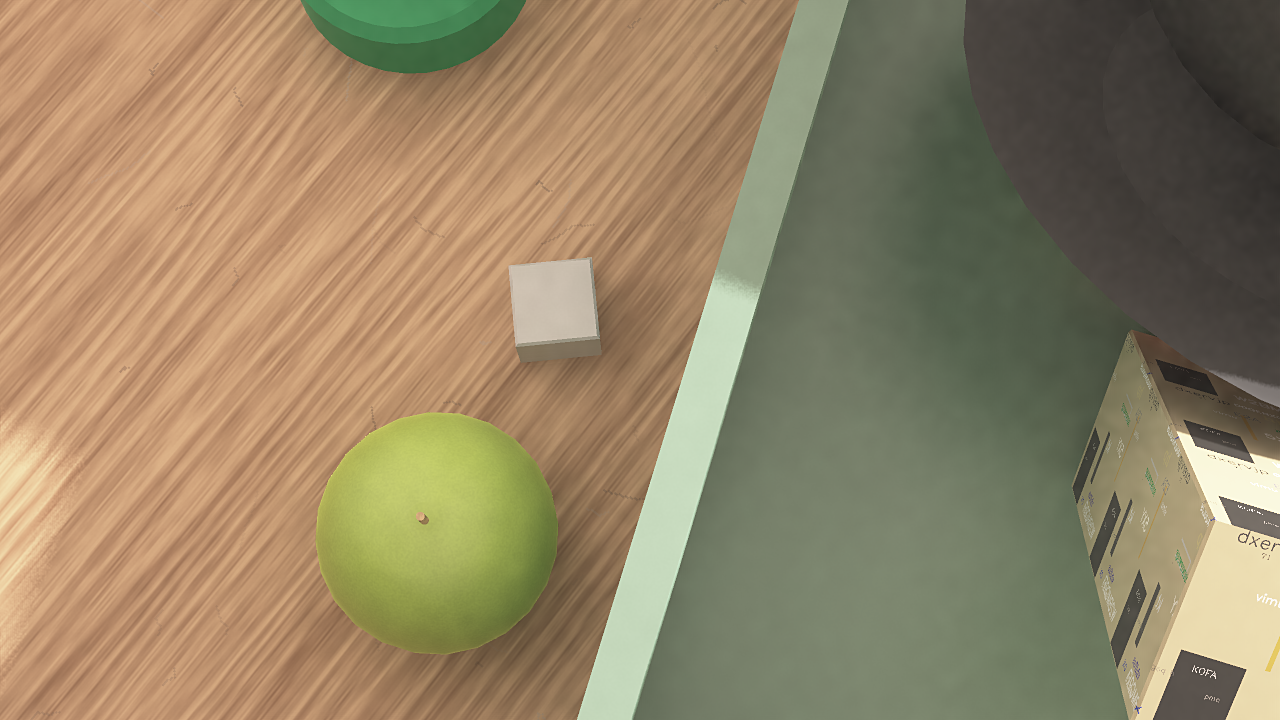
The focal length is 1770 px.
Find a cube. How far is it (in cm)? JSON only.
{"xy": [554, 310], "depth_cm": 56.3}
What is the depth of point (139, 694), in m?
0.565
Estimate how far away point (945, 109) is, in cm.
60.1
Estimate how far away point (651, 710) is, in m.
0.561
